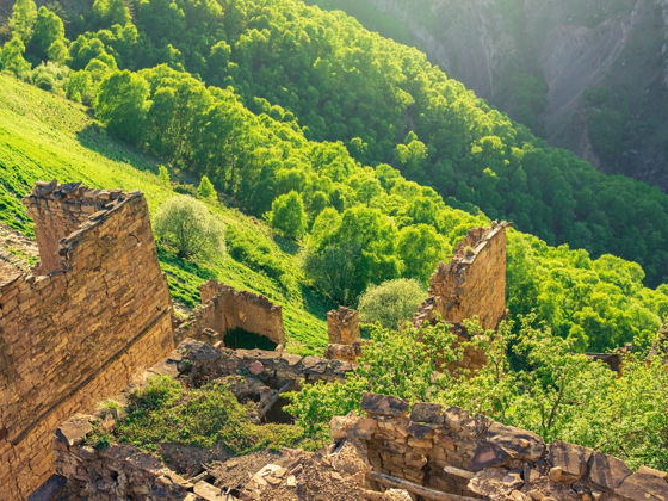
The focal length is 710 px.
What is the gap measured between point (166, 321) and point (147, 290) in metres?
1.56

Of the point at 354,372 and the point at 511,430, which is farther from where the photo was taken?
the point at 354,372

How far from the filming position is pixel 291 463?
1232cm

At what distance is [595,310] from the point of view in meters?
54.9

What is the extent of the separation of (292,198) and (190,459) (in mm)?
49686

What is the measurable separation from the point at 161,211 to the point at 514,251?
25497mm

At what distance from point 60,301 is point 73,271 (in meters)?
0.80

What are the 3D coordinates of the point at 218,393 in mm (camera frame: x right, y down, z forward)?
(-2551, 3159, 15656)

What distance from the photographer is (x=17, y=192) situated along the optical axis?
40096mm

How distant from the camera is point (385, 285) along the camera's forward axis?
44.0 metres

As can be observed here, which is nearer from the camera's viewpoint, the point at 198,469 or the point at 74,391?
the point at 198,469

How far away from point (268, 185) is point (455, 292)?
147ft

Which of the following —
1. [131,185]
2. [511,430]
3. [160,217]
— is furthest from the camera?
[131,185]

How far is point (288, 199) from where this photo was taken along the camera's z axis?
206ft

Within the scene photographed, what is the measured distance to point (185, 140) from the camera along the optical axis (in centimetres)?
7570

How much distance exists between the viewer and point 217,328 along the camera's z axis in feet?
107

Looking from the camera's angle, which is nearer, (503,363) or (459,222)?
(503,363)

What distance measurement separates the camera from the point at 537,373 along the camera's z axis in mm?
15859

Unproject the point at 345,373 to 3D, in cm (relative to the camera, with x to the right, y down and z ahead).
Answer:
(29, 311, 1783)

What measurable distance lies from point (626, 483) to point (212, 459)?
7.48m

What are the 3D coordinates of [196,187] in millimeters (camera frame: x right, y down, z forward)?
(-13266, -6030, 68018)

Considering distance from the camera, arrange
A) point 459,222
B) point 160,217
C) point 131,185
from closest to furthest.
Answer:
point 160,217 < point 131,185 < point 459,222

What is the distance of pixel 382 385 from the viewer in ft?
49.5
